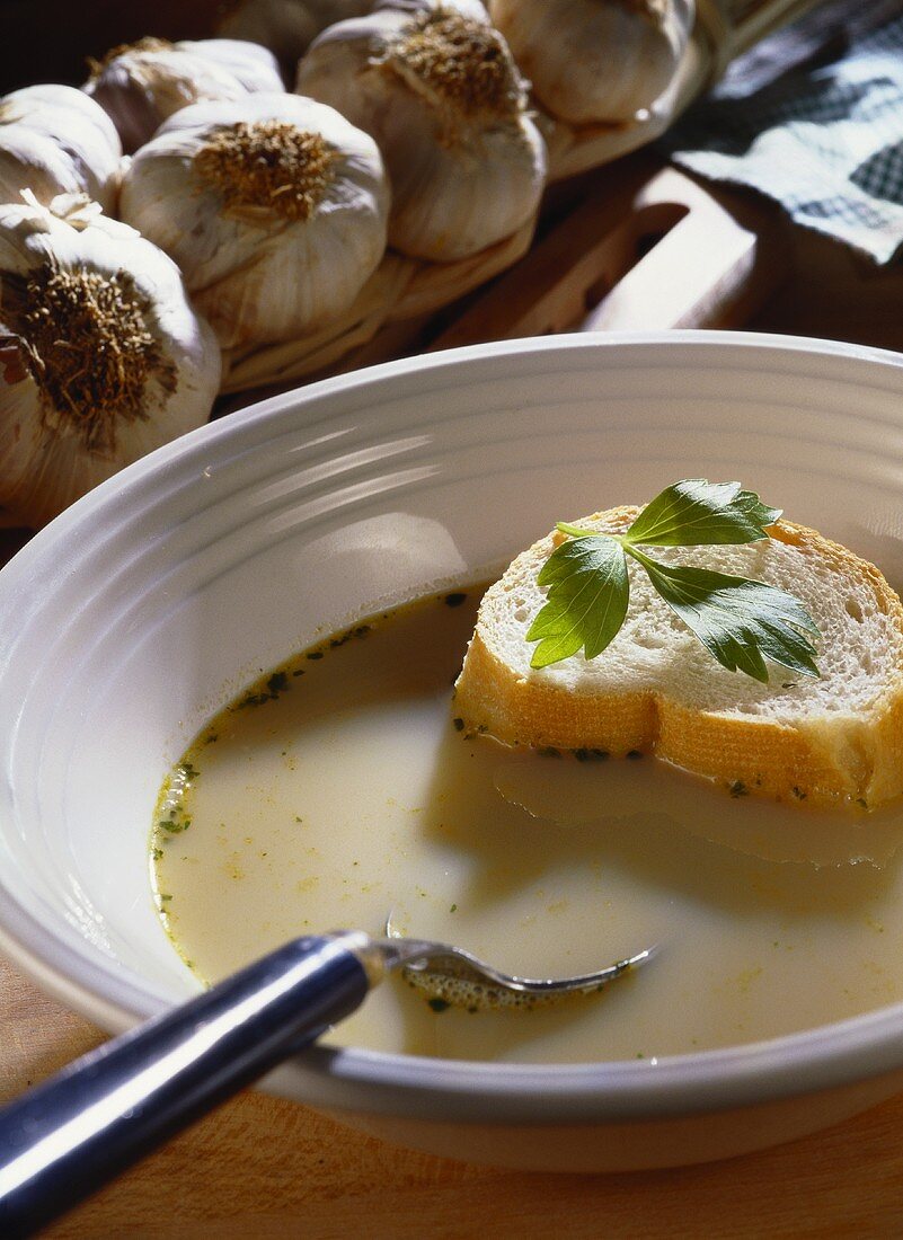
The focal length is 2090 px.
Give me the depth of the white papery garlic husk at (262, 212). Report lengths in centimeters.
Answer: I'd estimate 43.5 centimeters.
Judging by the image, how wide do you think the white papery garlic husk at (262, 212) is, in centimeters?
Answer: 5.3 centimeters or so.
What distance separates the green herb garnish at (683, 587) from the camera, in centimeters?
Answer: Around 36.0 centimeters.
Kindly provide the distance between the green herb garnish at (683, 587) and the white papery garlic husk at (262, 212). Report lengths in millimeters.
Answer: Roughly 135 millimeters.
